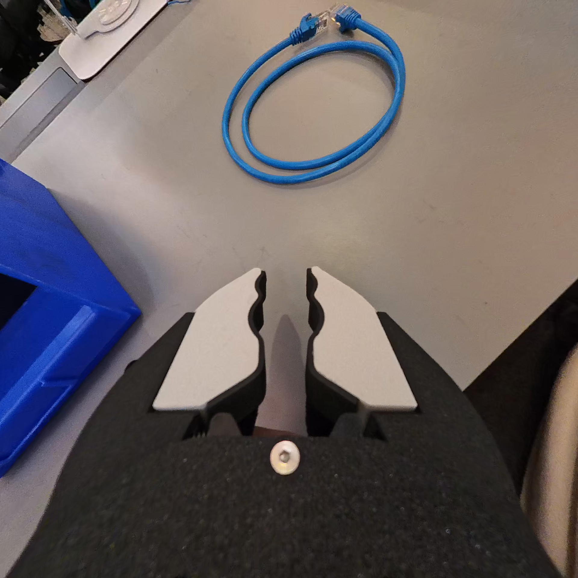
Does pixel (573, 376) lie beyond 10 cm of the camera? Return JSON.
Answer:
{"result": true}
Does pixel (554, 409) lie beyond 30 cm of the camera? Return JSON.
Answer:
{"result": false}
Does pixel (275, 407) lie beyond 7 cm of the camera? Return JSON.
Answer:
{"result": true}
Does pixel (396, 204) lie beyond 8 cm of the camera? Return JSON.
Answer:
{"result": true}
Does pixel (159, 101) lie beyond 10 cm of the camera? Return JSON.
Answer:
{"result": true}
